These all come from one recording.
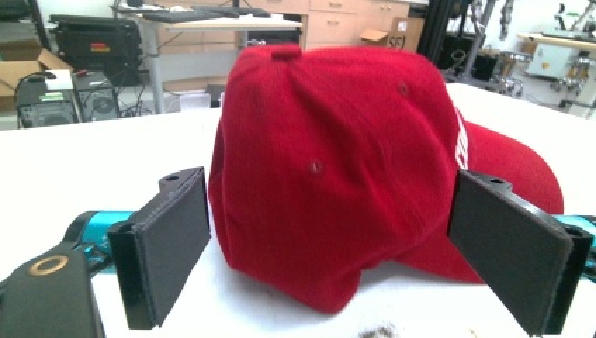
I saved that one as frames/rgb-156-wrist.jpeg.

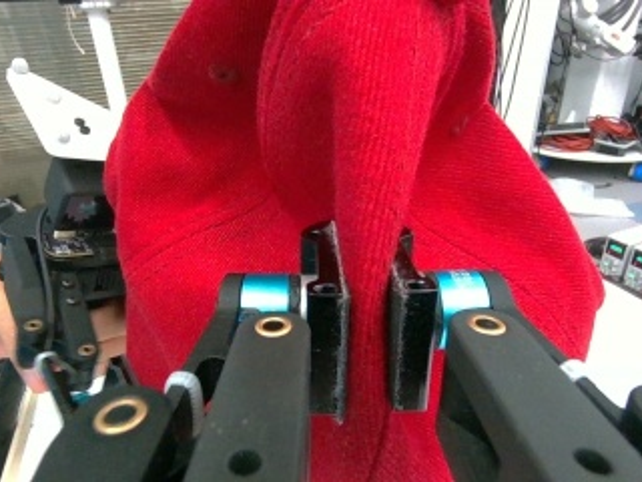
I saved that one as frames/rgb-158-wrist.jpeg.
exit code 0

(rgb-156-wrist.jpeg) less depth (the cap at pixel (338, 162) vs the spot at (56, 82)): The cap at pixel (338, 162)
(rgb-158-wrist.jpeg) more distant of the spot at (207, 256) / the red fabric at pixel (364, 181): The spot at (207, 256)
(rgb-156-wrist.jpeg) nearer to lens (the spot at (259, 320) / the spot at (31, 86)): The spot at (259, 320)
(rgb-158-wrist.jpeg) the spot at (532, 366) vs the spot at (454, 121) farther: The spot at (454, 121)
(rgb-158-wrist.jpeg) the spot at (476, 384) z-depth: 6 cm
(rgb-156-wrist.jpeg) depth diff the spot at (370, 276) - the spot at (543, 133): -27 cm
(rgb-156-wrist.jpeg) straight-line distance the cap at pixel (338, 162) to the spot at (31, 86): 160 cm
